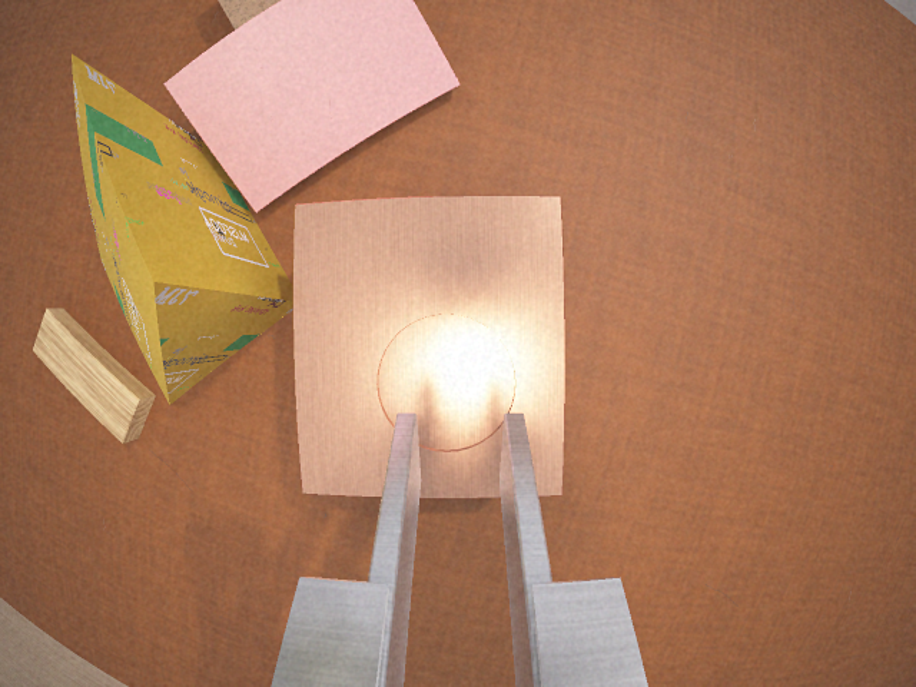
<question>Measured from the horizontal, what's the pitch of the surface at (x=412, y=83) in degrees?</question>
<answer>34</answer>
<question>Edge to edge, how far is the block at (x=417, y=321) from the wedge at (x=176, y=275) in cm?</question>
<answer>2.0</answer>
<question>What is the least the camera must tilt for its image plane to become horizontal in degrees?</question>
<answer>2</answer>
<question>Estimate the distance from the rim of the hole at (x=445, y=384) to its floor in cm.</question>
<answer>0.3</answer>
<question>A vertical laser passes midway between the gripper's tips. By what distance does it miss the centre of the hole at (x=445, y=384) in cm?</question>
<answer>1.2</answer>
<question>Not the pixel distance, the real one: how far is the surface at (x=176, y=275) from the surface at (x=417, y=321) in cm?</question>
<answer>8.8</answer>
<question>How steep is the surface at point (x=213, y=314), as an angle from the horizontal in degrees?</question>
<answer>90</answer>
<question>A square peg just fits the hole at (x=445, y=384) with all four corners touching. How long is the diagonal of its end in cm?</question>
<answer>5.2</answer>
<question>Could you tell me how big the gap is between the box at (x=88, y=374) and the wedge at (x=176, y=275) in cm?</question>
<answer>0.6</answer>
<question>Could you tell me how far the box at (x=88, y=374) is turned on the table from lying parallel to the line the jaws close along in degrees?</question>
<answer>32</answer>
